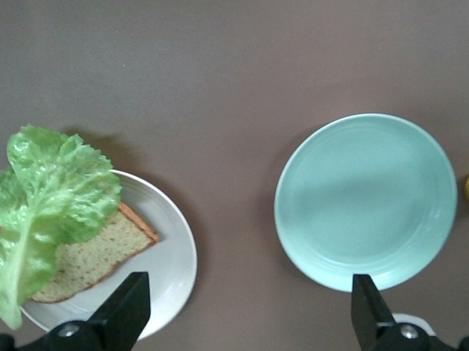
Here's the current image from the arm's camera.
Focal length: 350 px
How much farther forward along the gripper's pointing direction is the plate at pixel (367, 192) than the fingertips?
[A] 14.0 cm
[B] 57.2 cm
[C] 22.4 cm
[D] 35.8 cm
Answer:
[C]
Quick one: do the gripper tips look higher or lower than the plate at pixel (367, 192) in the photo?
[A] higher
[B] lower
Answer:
[B]
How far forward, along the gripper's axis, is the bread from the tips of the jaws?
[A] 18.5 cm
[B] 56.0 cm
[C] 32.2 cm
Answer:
[A]
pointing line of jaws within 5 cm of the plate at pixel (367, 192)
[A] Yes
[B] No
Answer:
[B]
